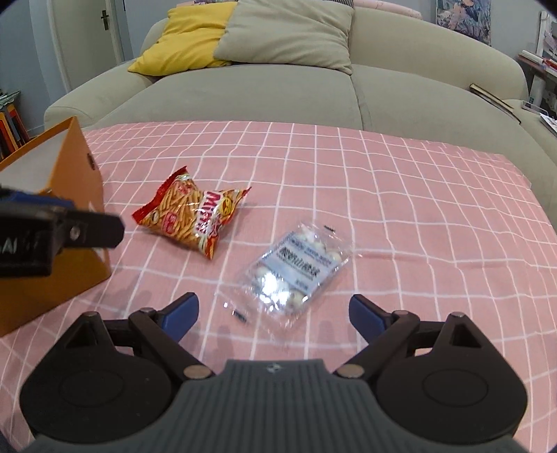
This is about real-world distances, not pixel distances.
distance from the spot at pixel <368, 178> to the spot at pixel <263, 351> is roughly 24.2 centimeters
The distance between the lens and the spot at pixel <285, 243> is 22.5 centimeters.
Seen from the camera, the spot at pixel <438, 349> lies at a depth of 6.2 centimeters.
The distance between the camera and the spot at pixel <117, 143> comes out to 42.0 centimeters.
